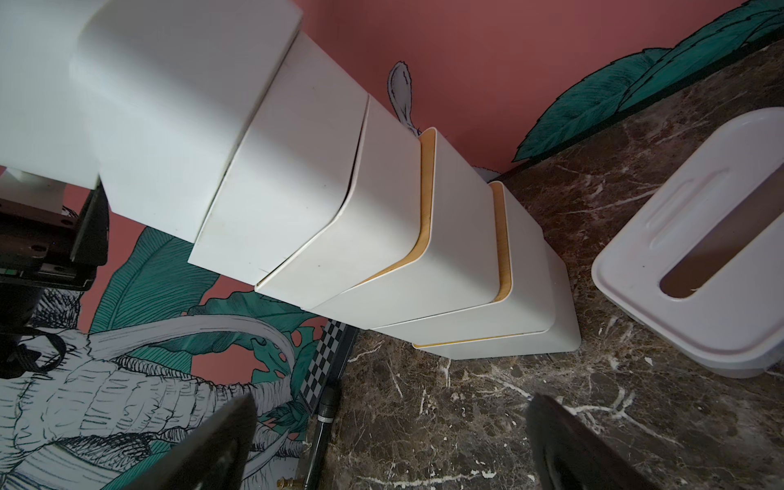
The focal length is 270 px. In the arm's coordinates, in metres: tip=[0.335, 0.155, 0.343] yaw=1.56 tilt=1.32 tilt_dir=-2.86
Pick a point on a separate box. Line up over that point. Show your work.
Separate box: pixel (445, 278)
Going straight down, the gripper lands at: (649, 476)
Gap right in the image ≈ -0.021 m
Gap up in the image ≈ 0.101 m
Image right, in the arm's axes = (cos(yaw), sin(yaw)) = (cos(1.56), sin(1.56)) = (0.011, 1.000)
Image up, in the arm's axes = (-sin(yaw), cos(yaw)) = (-1.000, 0.011)
Move = gap right · image right + gap up · image up = -0.021 · (0.011, 1.000) + 0.101 · (-1.000, 0.011) = (-0.101, -0.020) m
Target = tip + move = (0.335, 0.155) + (-0.101, -0.020) = (0.234, 0.135) m
Distance to move = √((-0.101)² + (-0.020)²) = 0.103 m
Lined up already (within 0.02 m)? 0.103 ≥ 0.02, so no
